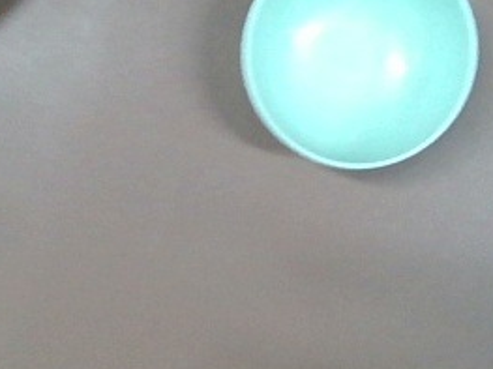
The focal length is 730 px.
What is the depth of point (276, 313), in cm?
49.3
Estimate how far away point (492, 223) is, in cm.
48.2
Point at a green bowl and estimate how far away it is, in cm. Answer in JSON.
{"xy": [360, 40], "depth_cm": 46.6}
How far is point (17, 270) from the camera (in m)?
0.496
